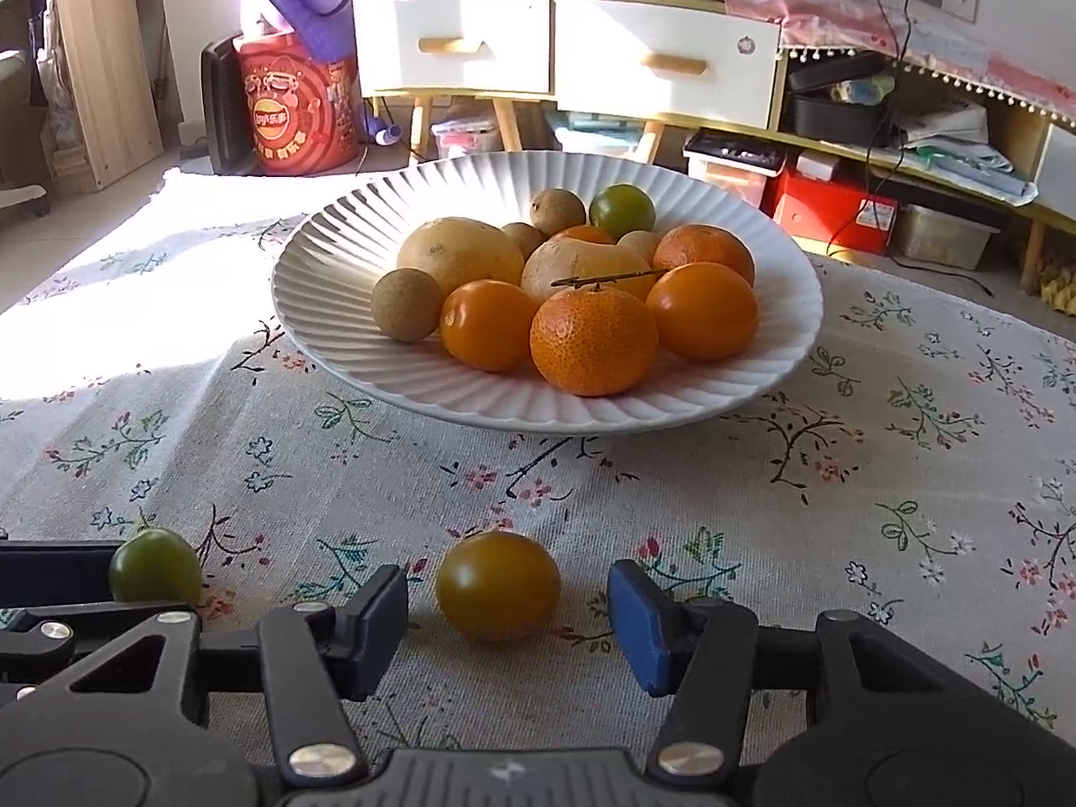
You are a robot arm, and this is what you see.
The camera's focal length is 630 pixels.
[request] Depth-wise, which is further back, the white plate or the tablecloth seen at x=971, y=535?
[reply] The white plate, it's more distant.
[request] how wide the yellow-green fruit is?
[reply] Somewhere near 1.2 in.
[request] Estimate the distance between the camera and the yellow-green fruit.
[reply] The camera is 5.6 in from the yellow-green fruit.
